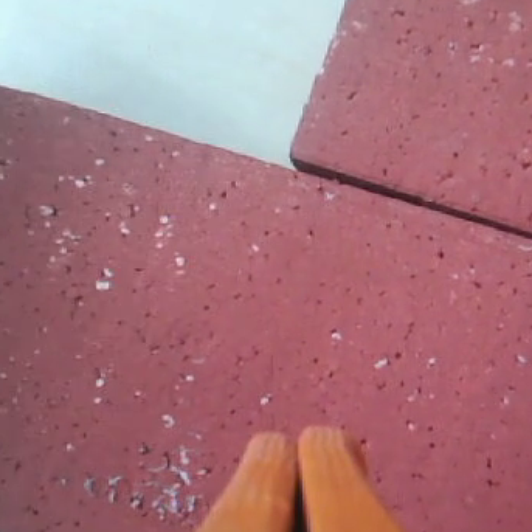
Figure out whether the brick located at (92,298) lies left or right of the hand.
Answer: left
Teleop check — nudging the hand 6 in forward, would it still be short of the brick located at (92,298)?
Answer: nope
